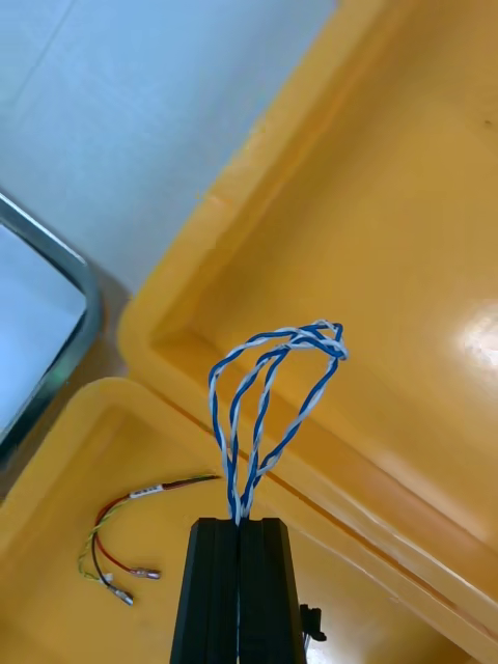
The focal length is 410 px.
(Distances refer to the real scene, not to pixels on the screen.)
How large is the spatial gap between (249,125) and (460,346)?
189 millimetres

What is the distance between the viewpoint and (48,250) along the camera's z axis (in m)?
0.230

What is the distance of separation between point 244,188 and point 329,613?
0.960ft

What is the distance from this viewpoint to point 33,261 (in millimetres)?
261

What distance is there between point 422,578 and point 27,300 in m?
0.283

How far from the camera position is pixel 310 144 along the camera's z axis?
0.795 feet

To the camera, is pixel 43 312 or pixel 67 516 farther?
pixel 67 516

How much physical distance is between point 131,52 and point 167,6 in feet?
0.108

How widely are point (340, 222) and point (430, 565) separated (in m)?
0.196

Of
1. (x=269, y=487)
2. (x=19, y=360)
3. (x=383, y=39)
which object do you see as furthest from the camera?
(x=19, y=360)

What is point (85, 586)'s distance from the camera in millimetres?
297

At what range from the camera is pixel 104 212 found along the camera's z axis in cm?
25.8

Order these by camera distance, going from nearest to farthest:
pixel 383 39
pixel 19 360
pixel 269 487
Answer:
pixel 269 487 < pixel 383 39 < pixel 19 360

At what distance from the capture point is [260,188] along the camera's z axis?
19.3cm

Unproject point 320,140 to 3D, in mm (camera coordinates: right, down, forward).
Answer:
(48, -114, 243)

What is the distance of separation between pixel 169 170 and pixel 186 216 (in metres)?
0.029

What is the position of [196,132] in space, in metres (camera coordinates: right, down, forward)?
(-0.026, -0.121, 0.248)

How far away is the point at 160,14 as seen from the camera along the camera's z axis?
238mm

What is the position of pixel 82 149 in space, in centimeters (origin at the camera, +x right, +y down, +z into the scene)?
(-9.8, -11.3, 25.2)

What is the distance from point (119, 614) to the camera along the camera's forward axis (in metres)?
0.299

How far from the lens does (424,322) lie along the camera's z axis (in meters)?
0.255

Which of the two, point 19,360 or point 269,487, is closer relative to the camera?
point 269,487

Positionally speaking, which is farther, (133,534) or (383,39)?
(133,534)
